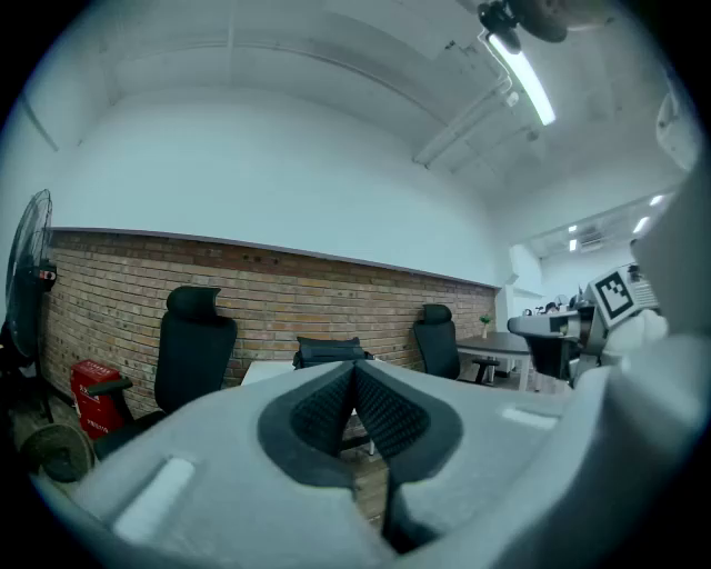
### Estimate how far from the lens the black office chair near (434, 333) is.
51.6 inches

